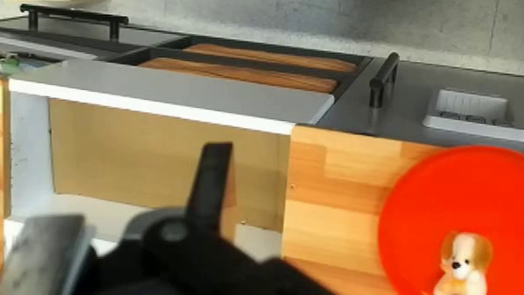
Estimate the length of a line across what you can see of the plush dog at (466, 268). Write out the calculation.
True size ~ 4.0 cm
Endpoints: (440, 264), (486, 272)
Apparent size = sqrt((486 - 440)**2 + (272 - 264)**2) = 47 px
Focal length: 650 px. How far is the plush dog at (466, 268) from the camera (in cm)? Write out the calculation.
Depth = focal length * true size / apparent size = 650 * 4.0 / 47 = 55.3 cm
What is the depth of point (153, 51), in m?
1.048
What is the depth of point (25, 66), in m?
0.883
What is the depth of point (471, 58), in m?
1.211
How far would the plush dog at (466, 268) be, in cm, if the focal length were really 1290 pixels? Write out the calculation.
Depth = focal length * true size / apparent size = 1290 * 4.0 / 47 = 109.8 cm
